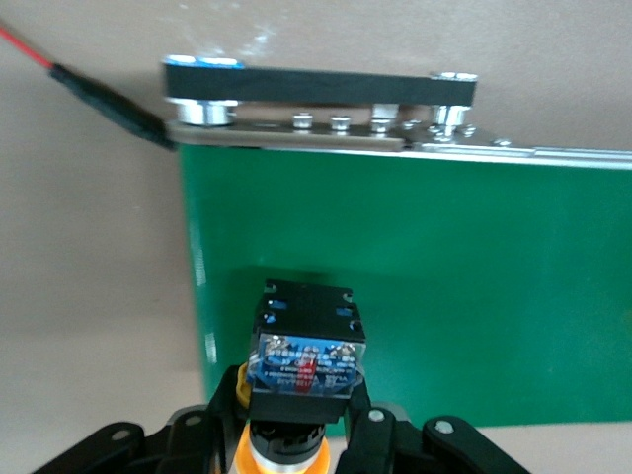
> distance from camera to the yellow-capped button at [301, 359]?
12 cm
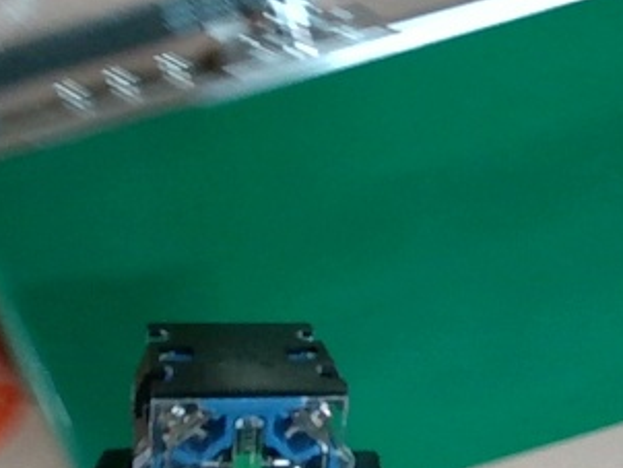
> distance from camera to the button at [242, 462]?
13 cm
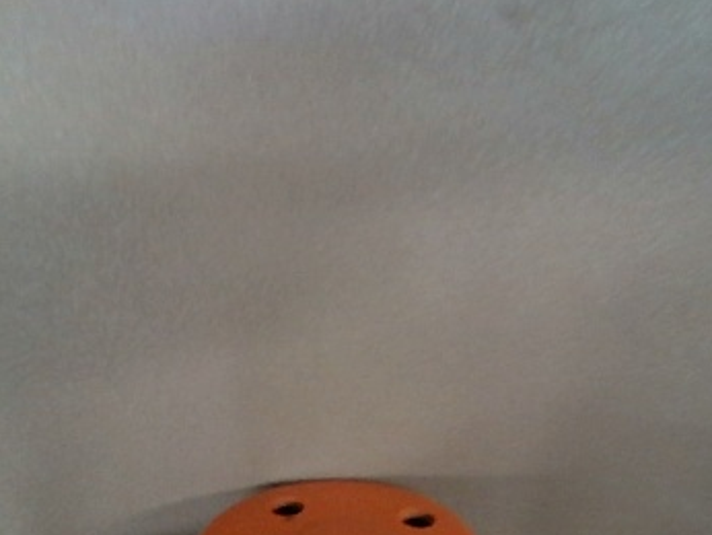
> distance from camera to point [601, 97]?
13 cm
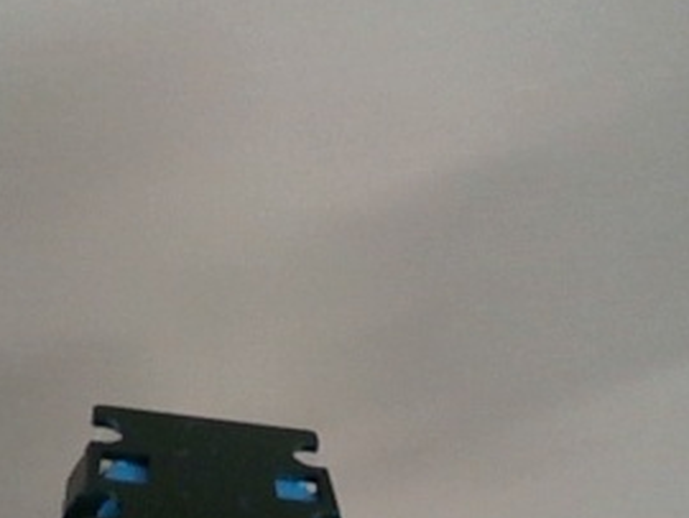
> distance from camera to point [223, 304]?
23 cm
